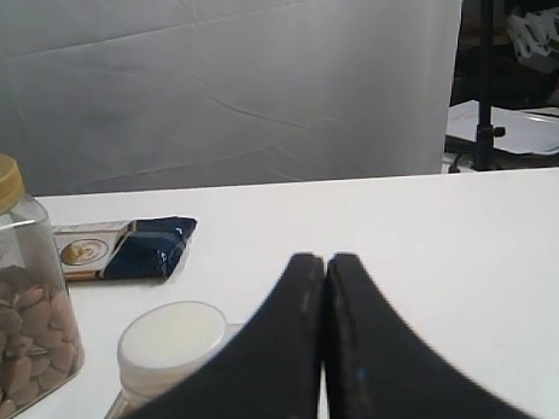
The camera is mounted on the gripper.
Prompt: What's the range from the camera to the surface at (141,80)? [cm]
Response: Close to 105.0 centimeters.

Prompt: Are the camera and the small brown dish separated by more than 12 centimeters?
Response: This image doesn't seem to have a small brown dish in it.

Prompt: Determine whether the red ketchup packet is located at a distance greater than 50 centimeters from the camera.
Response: I don't see a red ketchup packet.

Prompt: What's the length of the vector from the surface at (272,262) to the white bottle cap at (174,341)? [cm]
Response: I get 34.7 centimeters.

